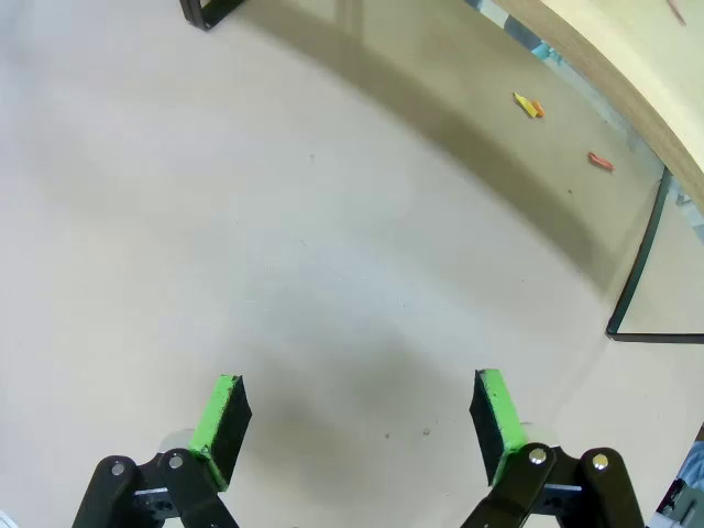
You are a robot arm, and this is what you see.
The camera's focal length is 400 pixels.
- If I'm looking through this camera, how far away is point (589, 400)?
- Maybe 26.1 cm.
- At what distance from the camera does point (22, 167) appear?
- That's 22.3 cm.
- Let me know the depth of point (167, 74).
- Point (167, 74) sits about 24.2 cm away.
